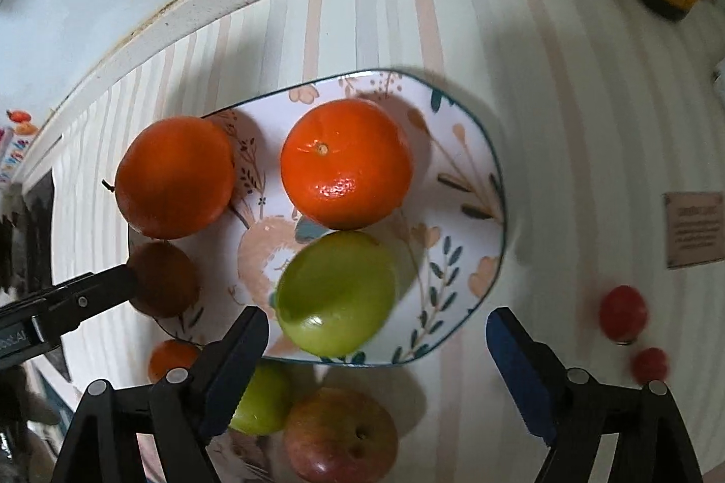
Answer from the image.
To move the red apple at pixel [340, 436] onto the spot of the brown kiwi at pixel [166, 279] by the shortest path, which way does it go in the image, left or right? Format: JSON -> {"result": "left"}
Taking x as the pixel column, increasing rightward, which object would argmax over x return: the brown kiwi at pixel [166, 279] or the red apple at pixel [340, 436]? Format: JSON -> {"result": "the red apple"}
Suppose the image is cut in two down the middle and only the left piece is saved. Is the part of the floral plate at pixel [476, 165] in the saved piece? Format: JSON -> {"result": "no"}
Would swinging the camera left bring the floral plate at pixel [476, 165] closer to the middle of the image? Format: JSON -> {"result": "no"}
